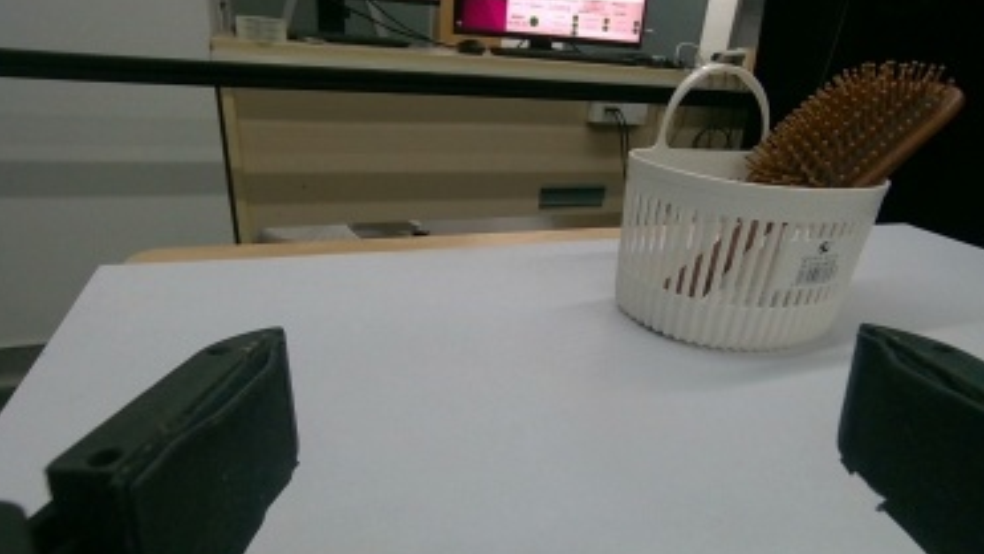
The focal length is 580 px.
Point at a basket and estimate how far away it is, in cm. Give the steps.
Position in the image: (741, 250)
Edges: (629, 172), (856, 263)
Apparent size = √((856 − 629)² + (263 − 172)²) = 245 px
Physical size ≈ 14.3 cm
Depth = focal length × physical size ÷ apparent size = 580 × 14.3 ÷ 245 = 33.9 cm
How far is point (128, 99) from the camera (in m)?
1.170
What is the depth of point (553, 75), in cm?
143.9
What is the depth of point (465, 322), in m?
0.357
